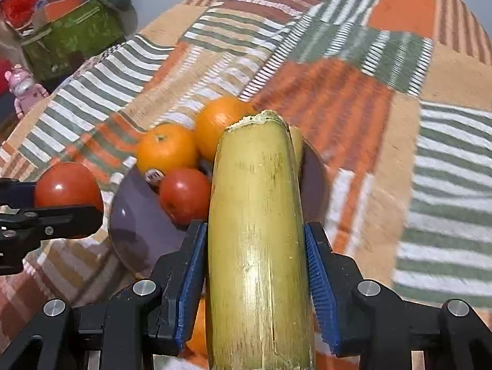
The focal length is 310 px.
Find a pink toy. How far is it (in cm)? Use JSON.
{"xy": [21, 84], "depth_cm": 77.2}
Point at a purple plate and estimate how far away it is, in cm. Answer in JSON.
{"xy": [142, 233], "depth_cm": 24.2}
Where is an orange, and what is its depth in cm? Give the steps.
Position in the image: (225, 111)
Edges: (197, 146), (238, 99)
Size in pixels = sqrt((238 - 197)^2 + (146 - 99)^2) = 62 px
Actual size: about 5.5 cm
Distance = focal length * actual size / size in pixels = 310 * 5.5 / 62 = 27.5 cm
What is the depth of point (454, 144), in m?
0.252
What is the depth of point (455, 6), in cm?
44.5
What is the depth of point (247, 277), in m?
0.092
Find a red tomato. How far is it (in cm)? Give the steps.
Position in the image: (183, 191)
Edges: (184, 168), (184, 225)
Size in pixels = 225 - 168 = 57 px
Actual size: about 4.5 cm
Distance = focal length * actual size / size in pixels = 310 * 4.5 / 57 = 24.5 cm
